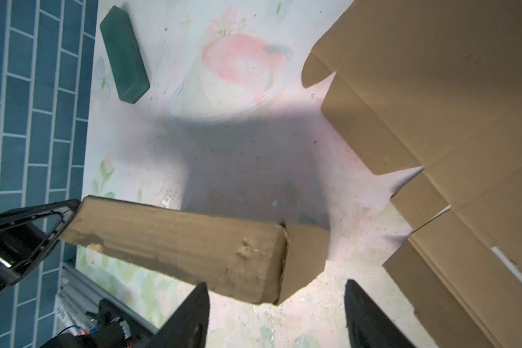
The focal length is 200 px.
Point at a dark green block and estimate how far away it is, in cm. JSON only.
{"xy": [131, 79], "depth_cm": 42.8}
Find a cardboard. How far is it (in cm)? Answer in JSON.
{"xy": [267, 269], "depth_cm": 13.7}
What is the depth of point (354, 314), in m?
0.08
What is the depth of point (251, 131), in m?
0.34
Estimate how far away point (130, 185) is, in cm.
47.1
